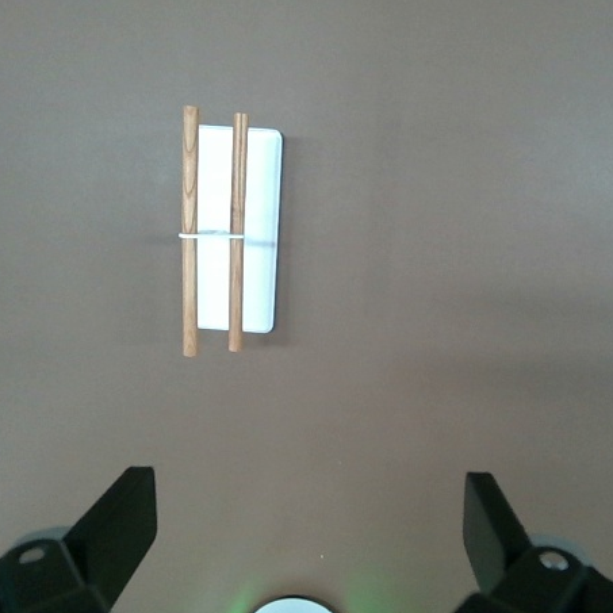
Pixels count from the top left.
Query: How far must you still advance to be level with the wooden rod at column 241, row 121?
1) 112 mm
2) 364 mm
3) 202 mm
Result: 2
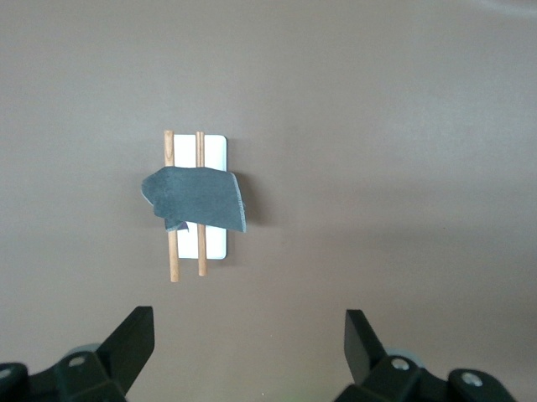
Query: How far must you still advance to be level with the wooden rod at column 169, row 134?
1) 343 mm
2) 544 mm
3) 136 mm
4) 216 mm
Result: 1
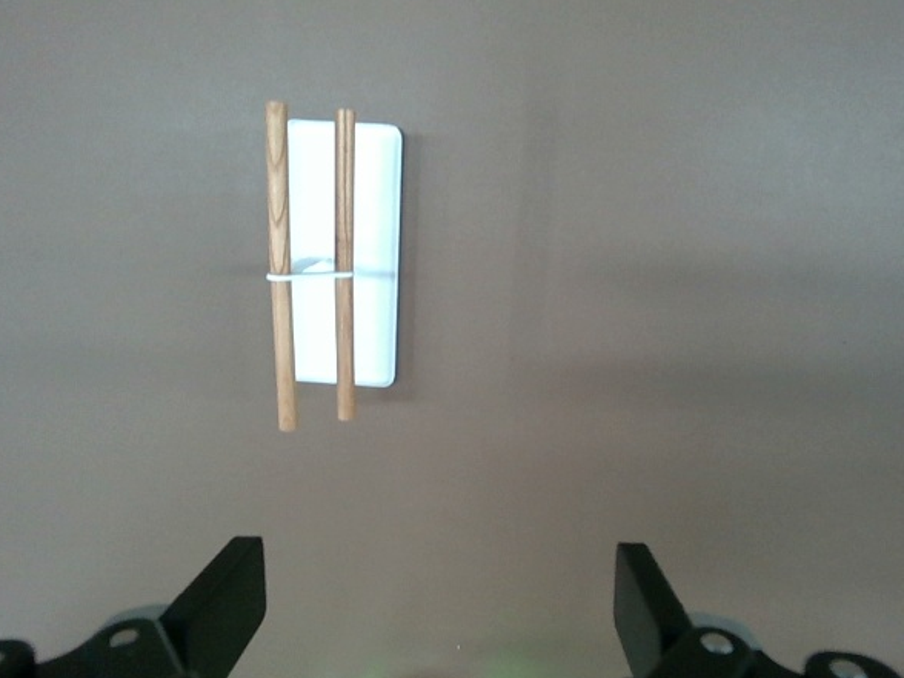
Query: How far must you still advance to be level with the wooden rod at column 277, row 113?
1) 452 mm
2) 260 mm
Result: 2
